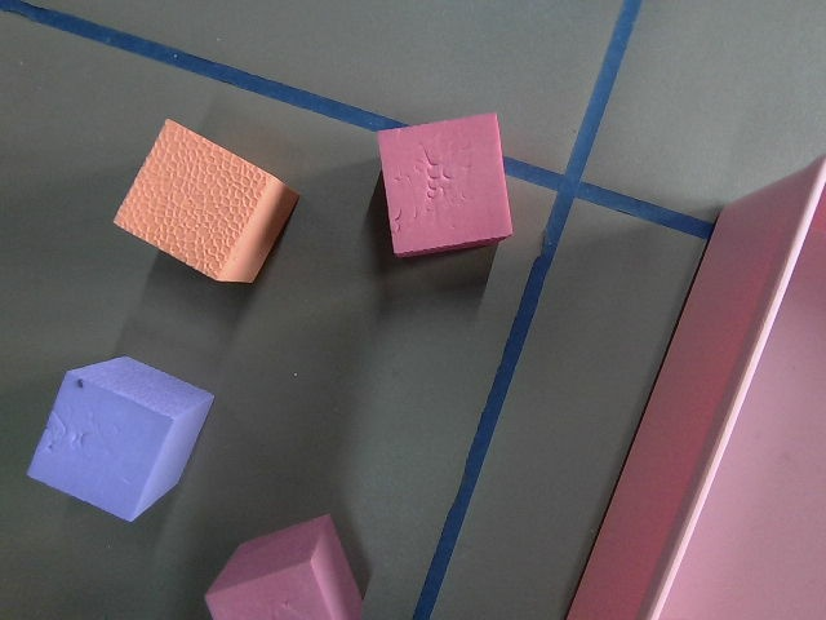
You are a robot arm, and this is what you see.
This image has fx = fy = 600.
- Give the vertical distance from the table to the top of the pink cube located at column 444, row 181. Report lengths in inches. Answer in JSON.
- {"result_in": 2.5}
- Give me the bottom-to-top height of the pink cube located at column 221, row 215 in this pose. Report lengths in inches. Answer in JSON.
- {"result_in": 2.5}
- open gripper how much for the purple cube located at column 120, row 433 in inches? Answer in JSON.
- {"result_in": 3.0}
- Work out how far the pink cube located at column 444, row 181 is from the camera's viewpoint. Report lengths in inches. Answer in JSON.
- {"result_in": 11.2}
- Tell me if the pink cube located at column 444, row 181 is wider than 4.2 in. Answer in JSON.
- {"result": false}
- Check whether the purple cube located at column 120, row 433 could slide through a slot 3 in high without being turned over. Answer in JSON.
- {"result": true}
